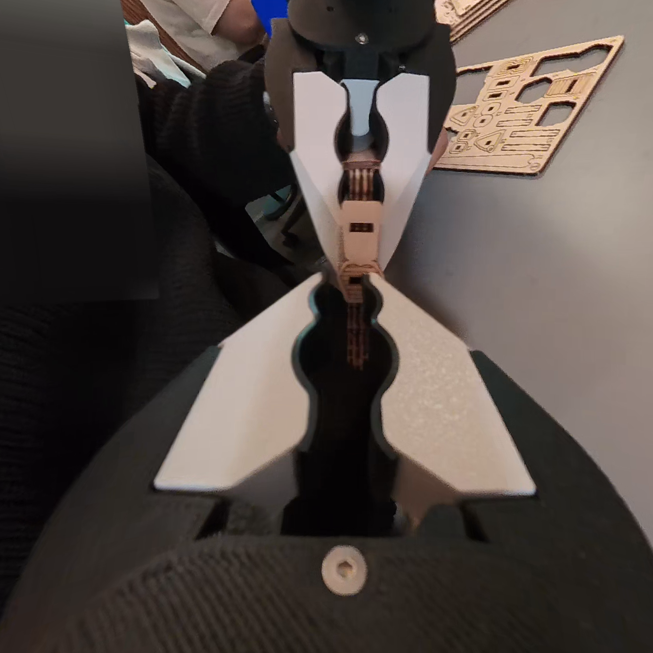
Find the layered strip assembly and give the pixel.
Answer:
(355,325)

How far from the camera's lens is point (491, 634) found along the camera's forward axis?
0.148ft

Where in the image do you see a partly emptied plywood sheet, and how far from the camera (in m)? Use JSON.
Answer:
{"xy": [532, 110], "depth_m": 0.209}

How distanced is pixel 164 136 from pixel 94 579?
1.191 ft

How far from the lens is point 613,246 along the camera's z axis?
0.15m

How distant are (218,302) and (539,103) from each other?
0.23 metres

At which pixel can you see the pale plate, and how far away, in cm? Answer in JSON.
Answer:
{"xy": [361, 230], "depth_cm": 14.6}

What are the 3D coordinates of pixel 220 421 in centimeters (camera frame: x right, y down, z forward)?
(-2.1, 1.9, 7.7)

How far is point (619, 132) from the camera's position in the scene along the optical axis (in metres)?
0.17

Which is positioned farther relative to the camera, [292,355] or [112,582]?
[292,355]

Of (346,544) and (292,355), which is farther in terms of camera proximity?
(292,355)

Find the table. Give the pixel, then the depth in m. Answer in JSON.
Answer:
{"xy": [629, 345], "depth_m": 0.133}

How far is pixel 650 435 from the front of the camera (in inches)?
4.73

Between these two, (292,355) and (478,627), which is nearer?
(478,627)

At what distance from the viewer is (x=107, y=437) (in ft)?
0.61

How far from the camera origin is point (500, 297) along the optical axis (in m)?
0.18

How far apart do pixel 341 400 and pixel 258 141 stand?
22.7cm

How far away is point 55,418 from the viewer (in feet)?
0.56

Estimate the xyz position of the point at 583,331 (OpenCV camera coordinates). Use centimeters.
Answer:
(10.3, 0.2, 14.6)

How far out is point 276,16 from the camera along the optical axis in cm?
42.7

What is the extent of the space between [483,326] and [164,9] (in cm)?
119.9
